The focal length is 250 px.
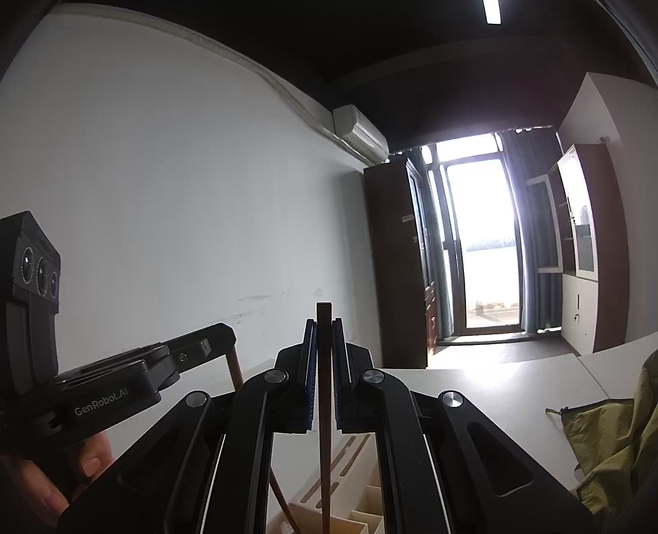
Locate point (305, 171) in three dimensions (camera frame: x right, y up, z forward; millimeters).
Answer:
(-145, 627, 1539)

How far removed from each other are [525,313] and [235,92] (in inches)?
135.04

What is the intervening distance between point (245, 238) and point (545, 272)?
2.965m

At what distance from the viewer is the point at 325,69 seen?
1767mm

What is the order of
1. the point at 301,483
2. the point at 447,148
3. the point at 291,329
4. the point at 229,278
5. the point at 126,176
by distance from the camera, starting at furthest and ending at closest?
the point at 447,148 > the point at 291,329 > the point at 229,278 > the point at 126,176 > the point at 301,483

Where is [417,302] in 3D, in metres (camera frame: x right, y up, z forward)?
(0.784, -0.295, 2.132)

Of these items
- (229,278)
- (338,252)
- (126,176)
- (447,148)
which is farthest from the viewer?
(447,148)

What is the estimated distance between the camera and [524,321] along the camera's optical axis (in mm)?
2336

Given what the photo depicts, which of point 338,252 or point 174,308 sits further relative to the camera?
point 338,252

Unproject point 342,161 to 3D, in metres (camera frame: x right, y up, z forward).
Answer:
(0.118, 0.911, 2.010)

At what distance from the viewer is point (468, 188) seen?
277.5 cm

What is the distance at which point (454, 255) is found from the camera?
9.538ft

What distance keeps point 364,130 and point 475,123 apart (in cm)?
151.4

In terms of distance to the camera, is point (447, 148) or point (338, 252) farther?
point (447, 148)

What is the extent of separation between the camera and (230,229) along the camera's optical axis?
1.016m

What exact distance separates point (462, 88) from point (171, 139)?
8.921 feet

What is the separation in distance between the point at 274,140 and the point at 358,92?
1534 mm

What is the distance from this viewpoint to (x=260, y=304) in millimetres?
1115

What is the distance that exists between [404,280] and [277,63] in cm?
207.1

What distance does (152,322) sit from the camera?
2.234ft

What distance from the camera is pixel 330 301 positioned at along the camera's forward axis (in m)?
1.630

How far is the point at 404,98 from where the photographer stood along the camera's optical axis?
2.188 m

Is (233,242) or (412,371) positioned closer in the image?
(412,371)
